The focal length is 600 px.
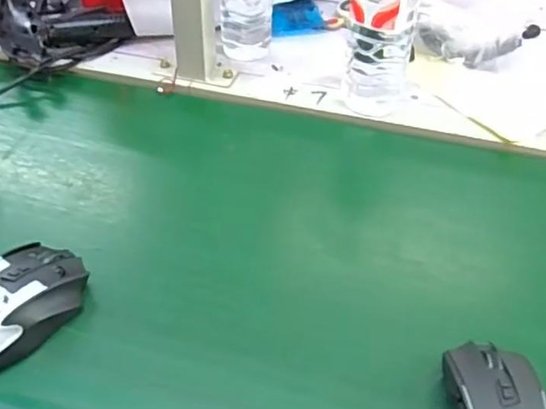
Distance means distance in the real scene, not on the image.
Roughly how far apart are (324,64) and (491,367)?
0.43 metres

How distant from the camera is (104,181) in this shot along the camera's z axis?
590 mm

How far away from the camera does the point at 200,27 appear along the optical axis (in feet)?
2.14

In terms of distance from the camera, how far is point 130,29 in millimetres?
752

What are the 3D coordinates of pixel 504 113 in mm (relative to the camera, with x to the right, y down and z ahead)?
(261, -105, 680)

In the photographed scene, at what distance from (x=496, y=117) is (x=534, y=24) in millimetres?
220

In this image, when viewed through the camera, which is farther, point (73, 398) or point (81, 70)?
point (81, 70)

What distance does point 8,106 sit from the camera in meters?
0.68

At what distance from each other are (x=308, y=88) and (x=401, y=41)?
13.5cm

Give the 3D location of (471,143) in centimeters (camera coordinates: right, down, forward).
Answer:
(21.1, -6.7, 64.3)

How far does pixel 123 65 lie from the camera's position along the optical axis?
724 mm

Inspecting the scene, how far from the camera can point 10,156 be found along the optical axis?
60.8cm

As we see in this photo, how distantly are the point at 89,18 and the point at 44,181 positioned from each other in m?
0.27

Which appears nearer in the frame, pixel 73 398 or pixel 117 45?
pixel 73 398

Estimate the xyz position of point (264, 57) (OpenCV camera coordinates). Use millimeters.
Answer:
(-12, -190, 753)

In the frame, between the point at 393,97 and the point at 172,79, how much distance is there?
0.26 meters

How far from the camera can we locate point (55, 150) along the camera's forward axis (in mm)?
617

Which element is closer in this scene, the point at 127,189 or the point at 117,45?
the point at 127,189

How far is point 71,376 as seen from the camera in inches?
16.86

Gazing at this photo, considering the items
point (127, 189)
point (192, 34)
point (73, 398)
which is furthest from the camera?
point (192, 34)

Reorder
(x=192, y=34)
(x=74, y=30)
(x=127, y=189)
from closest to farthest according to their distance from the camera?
(x=127, y=189), (x=192, y=34), (x=74, y=30)

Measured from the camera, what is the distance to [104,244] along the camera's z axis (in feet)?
1.76

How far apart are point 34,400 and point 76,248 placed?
144 millimetres
